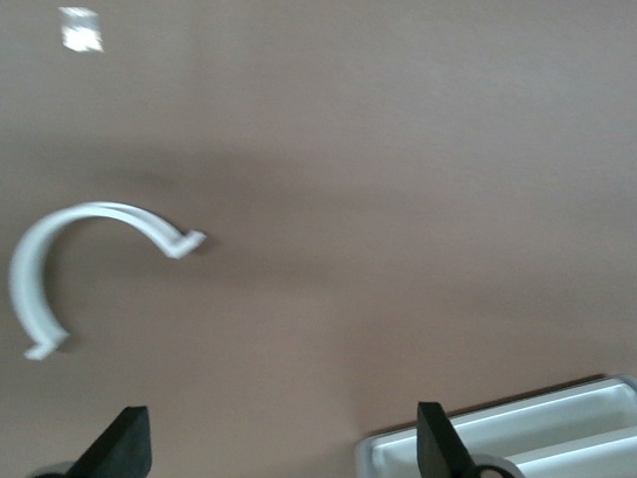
quick q: the point at (434, 140) farther from cam than the point at (350, 408)?
A) Yes
B) No
=> B)
quick q: the point at (530, 145) farther from cam than the point at (90, 399)?
A) No
B) Yes
=> A)
camera to the point at (608, 216) distance pls
A) 85.3 cm
B) 41.3 cm
=> B)
How far is the point at (186, 278) from where the picture was taken?
A) 23.1 cm
B) 42.3 cm
C) 141.4 cm
D) 77.3 cm
=> B)
If you measured straight from the point at (608, 216) to the point at (186, 278) with a ruler, what would you get?
A) 20.2 cm
B) 76.4 cm
C) 39.3 cm
D) 10.4 cm
=> C)
